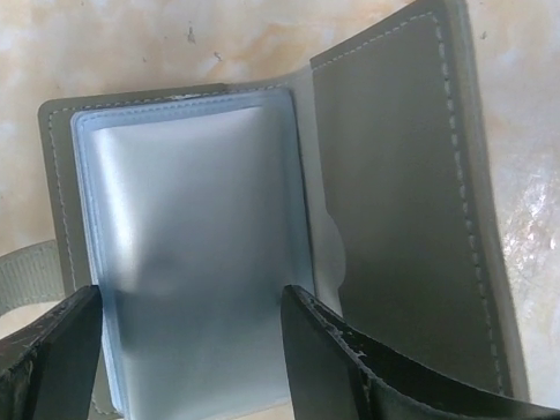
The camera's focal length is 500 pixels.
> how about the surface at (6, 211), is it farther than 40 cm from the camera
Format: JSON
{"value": false}
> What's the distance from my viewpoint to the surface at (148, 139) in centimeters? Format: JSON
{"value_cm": 14.3}
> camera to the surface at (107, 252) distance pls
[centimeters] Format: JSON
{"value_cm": 14.5}
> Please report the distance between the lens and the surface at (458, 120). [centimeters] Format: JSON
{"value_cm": 10.4}
